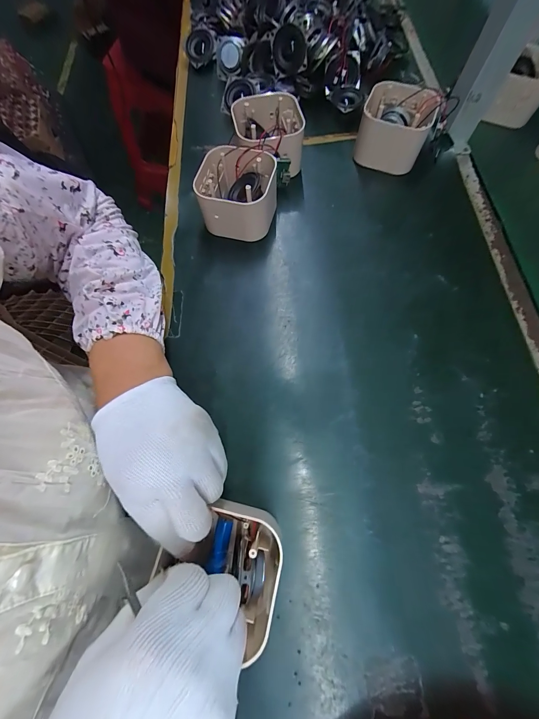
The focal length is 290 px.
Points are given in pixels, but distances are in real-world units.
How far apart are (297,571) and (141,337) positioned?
246 mm

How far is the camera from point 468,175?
16.10 inches

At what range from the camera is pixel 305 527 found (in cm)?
26.6

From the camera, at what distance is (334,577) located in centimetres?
25.2

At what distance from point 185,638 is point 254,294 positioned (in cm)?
30.6

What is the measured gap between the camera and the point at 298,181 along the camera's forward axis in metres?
0.423

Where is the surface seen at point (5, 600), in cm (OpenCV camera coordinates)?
(-13.3, 12.2, 14.7)

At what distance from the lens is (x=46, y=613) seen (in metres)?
0.166

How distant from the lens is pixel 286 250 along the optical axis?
1.229 ft

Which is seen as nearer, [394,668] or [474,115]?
[394,668]

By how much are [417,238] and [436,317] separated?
0.112 metres

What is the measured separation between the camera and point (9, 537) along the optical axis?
154 mm

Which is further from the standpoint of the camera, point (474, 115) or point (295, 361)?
point (474, 115)

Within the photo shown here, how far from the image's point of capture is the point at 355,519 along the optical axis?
0.268 metres

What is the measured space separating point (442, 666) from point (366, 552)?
3.53 inches

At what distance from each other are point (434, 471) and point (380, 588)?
112mm

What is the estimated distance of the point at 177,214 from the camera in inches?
15.74

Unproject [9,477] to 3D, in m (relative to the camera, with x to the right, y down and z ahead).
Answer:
(-0.144, 0.066, 0.161)

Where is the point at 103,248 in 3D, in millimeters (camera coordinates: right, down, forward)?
(-157, -105, 275)

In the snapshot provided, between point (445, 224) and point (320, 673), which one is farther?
point (445, 224)
